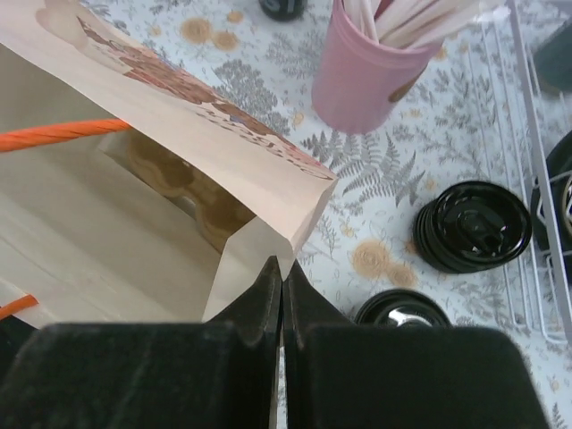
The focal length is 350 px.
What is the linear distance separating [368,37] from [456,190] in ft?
0.57

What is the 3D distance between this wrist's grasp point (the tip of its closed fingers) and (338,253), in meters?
0.27

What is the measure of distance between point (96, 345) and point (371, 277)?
39.4 centimetres

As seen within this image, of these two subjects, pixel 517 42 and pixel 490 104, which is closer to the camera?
pixel 517 42

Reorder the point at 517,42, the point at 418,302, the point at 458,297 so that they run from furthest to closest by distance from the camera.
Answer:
the point at 458,297
the point at 517,42
the point at 418,302

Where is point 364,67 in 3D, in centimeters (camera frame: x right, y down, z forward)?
(7.3, -14.1, 32.6)

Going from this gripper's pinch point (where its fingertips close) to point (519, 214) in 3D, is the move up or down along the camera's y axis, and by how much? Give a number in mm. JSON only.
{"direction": "up", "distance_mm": 23}

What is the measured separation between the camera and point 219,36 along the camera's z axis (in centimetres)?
45.5

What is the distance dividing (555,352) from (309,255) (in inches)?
12.08

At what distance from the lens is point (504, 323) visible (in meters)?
0.41

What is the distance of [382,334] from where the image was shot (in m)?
0.03

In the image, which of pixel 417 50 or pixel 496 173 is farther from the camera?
pixel 496 173

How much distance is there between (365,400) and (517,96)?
0.56m

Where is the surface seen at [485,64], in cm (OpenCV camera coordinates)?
(27.3, -21.0, 47.4)

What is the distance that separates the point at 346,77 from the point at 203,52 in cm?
20.8

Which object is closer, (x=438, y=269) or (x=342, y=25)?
(x=342, y=25)

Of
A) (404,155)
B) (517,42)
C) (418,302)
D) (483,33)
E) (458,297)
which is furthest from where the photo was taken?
(483,33)

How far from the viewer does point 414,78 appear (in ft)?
1.14

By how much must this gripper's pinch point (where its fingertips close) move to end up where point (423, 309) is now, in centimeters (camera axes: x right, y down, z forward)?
(11.7, 5.8, 14.7)

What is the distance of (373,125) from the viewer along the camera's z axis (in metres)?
0.43

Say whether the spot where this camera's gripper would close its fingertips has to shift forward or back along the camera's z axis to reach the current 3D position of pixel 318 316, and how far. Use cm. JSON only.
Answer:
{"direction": "back", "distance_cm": 6.5}

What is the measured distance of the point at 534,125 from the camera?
1.084ft

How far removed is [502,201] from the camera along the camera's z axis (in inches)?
13.54

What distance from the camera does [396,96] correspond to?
373 mm

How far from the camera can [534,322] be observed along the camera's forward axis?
0.41 m

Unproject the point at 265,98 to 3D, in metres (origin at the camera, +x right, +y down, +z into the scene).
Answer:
(-0.026, -0.151, 0.441)

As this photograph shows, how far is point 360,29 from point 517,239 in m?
0.24
